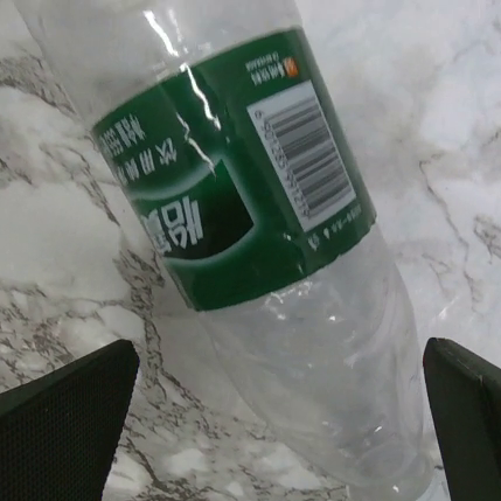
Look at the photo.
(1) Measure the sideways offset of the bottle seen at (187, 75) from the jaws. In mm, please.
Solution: 18 millimetres left
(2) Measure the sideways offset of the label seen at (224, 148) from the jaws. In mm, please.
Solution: 11 millimetres left
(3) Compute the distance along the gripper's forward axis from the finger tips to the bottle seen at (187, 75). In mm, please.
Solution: 27 millimetres
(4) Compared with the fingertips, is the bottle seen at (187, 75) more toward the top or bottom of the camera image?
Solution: top
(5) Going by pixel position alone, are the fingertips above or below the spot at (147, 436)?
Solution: above
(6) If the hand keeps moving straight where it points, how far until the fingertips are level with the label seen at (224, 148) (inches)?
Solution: 0.7 inches
